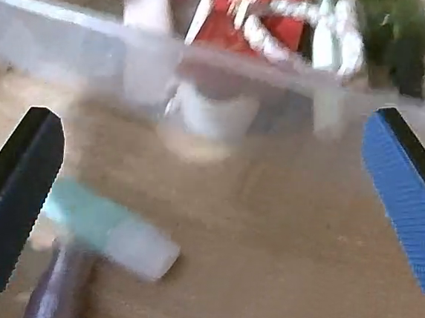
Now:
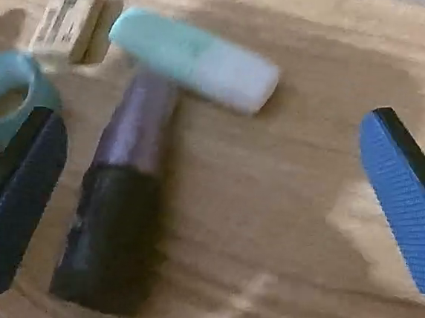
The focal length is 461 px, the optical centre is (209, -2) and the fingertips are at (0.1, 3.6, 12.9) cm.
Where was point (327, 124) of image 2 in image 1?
[221, 290]
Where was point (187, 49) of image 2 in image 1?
[103, 222]
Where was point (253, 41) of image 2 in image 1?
[160, 214]
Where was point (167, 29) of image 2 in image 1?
[87, 202]
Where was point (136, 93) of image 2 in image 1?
[58, 264]
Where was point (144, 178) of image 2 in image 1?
out of view
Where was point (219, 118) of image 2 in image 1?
[126, 283]
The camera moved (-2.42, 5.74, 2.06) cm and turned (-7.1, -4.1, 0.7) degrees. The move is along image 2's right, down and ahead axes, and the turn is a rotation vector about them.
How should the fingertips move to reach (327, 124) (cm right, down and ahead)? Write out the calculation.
Match in image 1: (221, 290)
Lens distortion: too large to triangulate
Depth by eye ≈ 15.9 cm
Right of the camera ≈ 4.3 cm
Down from the camera ≈ 4.6 cm
Offset = (right, down, depth) - fingertips = (4.3, 4.6, 15.9) - (0.1, 3.6, 12.9) = (4.2, 1.0, 3.0) cm
Between the fingers? no
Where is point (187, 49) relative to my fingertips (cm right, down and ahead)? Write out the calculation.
Match in image 1: (103, 222)
Lens distortion: too large to triangulate
Depth by eye ≈ 17.5 cm
Right of the camera = (x - centre x) · depth / focal length = (187 - 209) · 17.5 / 461 = -0.8 cm
Down from the camera = (y - centre y) · depth / focal length = (49 - (-2)) · 17.5 / 461 = 1.9 cm
Offset = (right, down, depth) - fingertips = (-0.8, 1.9, 17.5) - (0.1, 3.6, 12.9) = (-0.9, -1.7, 4.6) cm
Between the fingers? no
